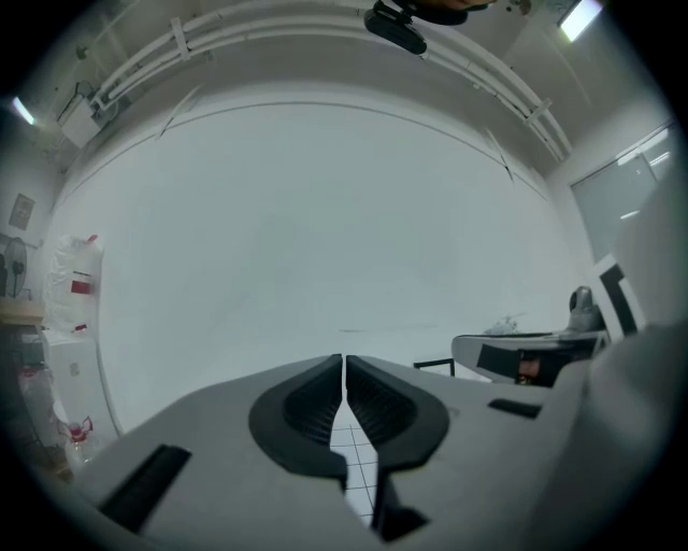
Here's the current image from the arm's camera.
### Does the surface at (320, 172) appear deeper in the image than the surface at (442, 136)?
nope

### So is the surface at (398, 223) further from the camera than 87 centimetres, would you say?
nope

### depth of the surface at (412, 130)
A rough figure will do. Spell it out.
seventy-two centimetres

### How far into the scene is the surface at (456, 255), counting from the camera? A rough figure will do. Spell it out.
fifty-nine centimetres

